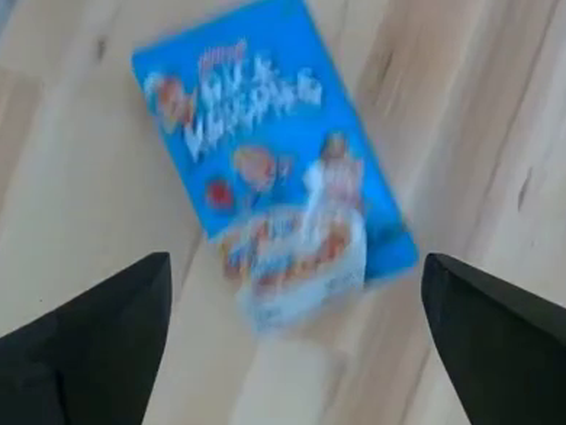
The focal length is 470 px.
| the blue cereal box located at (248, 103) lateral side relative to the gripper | left |
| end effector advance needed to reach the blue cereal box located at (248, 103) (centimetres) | 9 |
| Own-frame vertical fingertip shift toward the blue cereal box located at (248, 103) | up |
